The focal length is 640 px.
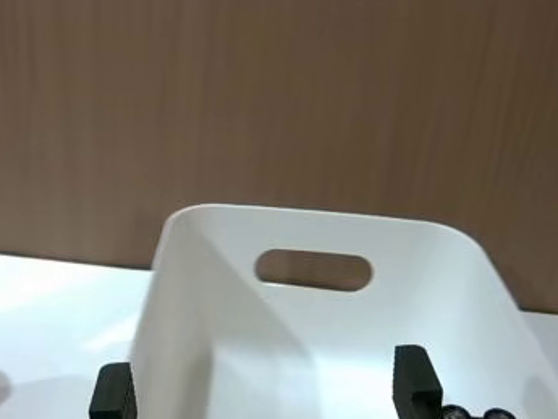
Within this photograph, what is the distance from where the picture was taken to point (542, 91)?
44.5 centimetres

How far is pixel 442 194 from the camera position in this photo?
0.489m

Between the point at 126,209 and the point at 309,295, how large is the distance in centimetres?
17.0

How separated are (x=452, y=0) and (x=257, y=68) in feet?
0.452

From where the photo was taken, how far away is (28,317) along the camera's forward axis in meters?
0.470

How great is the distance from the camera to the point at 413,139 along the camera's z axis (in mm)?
467

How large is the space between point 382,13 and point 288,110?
0.309 feet

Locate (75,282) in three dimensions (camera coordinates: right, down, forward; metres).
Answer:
(-0.166, 0.059, 0.514)

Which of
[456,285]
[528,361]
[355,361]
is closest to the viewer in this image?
[528,361]

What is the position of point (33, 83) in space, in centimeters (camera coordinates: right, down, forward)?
(-18.2, -9.4, 45.9)

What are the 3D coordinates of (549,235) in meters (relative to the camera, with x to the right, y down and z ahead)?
(0.208, 0.019, 0.501)

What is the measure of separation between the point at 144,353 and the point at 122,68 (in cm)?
23.2

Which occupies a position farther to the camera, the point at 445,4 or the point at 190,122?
the point at 190,122

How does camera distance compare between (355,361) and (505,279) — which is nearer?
(355,361)

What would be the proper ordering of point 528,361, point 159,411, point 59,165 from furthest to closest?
point 59,165, point 159,411, point 528,361

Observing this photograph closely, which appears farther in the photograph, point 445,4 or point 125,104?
point 125,104

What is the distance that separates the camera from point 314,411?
1.363 feet

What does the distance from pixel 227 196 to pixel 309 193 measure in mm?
64

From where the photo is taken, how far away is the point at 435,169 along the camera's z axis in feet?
1.569

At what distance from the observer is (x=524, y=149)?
467 millimetres

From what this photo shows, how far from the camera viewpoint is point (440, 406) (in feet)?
0.486

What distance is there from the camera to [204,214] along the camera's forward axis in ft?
1.319

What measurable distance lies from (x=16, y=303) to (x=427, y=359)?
1.334ft
